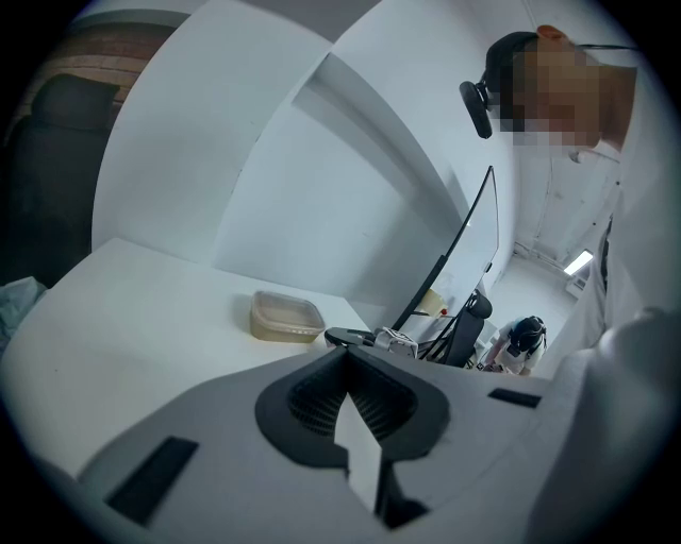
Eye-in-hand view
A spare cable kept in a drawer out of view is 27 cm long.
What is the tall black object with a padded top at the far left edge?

A black chair

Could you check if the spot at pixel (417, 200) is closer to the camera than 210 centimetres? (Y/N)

Y

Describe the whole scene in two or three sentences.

A wide-angle view shows a white table with a rectangular plastic tub on it, in front of white walls. A person in white with dark headgear leans in at the upper right, their face blurred out, and another person is in the background. A grey gripper with black parts fills the bottom of the view.

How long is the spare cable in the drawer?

The spare cable is 27 cm long.

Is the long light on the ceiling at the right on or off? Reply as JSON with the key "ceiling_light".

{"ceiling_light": "on"}

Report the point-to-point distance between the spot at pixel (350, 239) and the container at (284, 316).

54.2 centimetres

